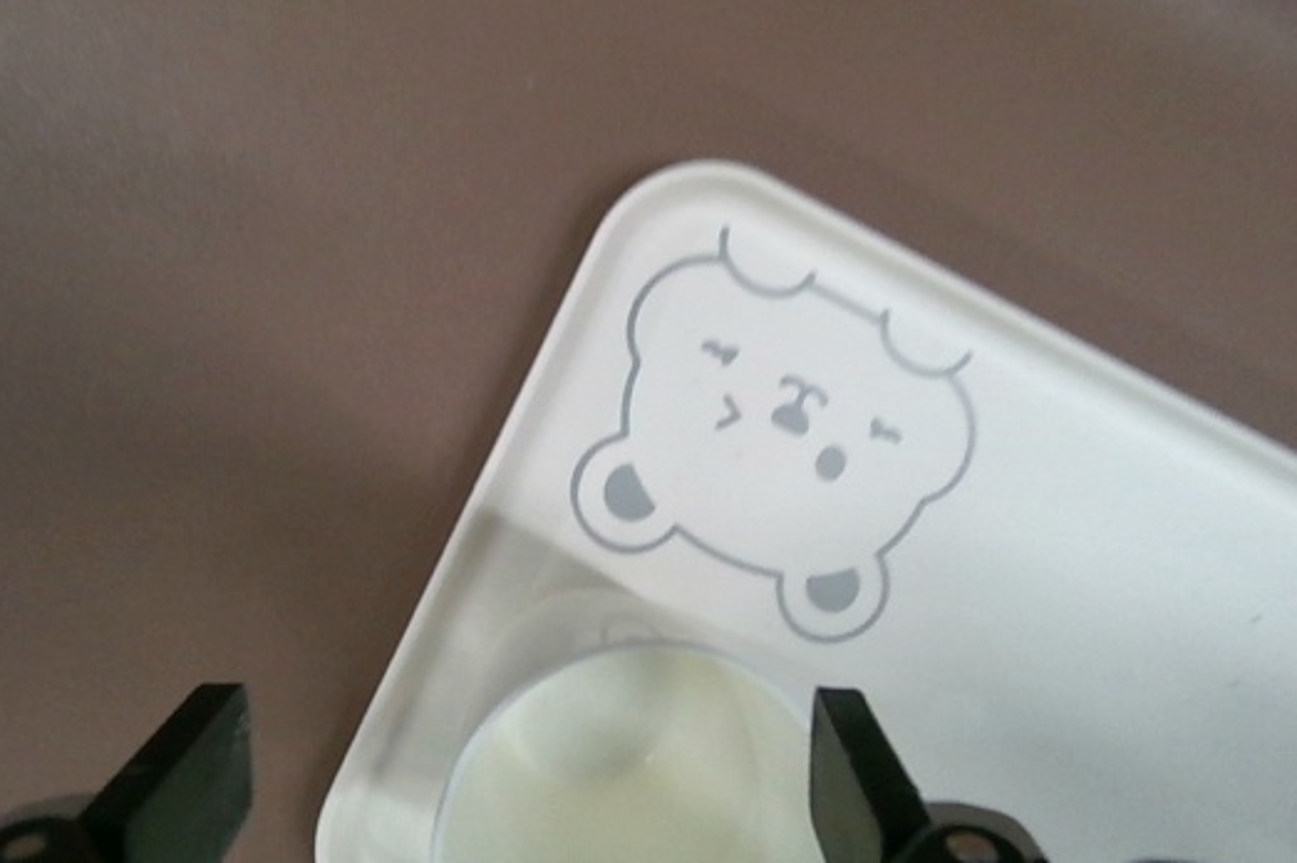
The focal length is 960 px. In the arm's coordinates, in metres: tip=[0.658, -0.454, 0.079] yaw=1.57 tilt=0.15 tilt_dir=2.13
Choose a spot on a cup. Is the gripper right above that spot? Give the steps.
Cup: pixel (623, 812)
Spot straight below the gripper: (521, 684)
Gap right in the image ≈ 0.026 m
Gap up in the image ≈ -0.046 m
Image right, in the arm's axes = (cos(yaw), sin(yaw)) = (cos(1.57), sin(1.57)) = (0.001, 1.000)
Image up, in the arm's axes = (-sin(yaw), cos(yaw)) = (-1.000, 0.001)
Move = gap right × image right + gap up × image up = 0.026 × (0.001, 1.000) + (-0.046) × (-1.000, 0.001) = (0.046, 0.026) m
Target = tip + move = (0.658, -0.454) + (0.046, 0.026) = (0.704, -0.428) m
Distance to move = √(0.046² + 0.026²) = 0.053 m
Lined up (within 0.02 m)? 0.053 ≥ 0.02, so no
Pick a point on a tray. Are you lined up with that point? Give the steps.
Tray: pixel (789, 452)
Spot straight below the gripper: (521, 684)
Gap right in the image ≈ 0.075 m
Gap up in the image ≈ 0.040 m
Image right, in the arm's axes = (cos(yaw), sin(yaw)) = (cos(1.57), sin(1.57)) = (0.001, 1.000)
Image up, in the arm's axes = (-sin(yaw), cos(yaw)) = (-1.000, 0.001)
Move = gap right × image right + gap up × image up = 0.075 × (0.001, 1.000) + 0.040 × (-1.000, 0.001) = (-0.040, 0.075) m
Target = tip + move = (0.658, -0.454) + (-0.040, 0.075) = (0.618, -0.379) m
Distance to move = √((-0.040)² + 0.075²) = 0.085 m
Lined up (within 0.02 m)? 0.085 ≥ 0.02, so no
